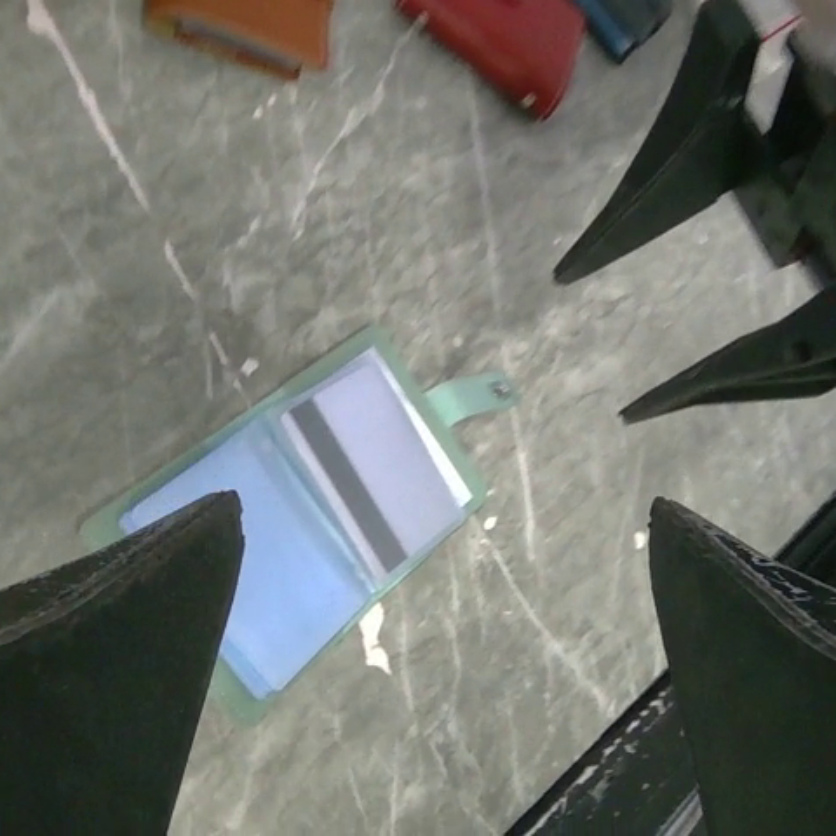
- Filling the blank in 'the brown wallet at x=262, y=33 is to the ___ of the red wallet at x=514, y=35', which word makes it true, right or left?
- left
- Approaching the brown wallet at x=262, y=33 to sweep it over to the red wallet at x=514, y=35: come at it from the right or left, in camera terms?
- left
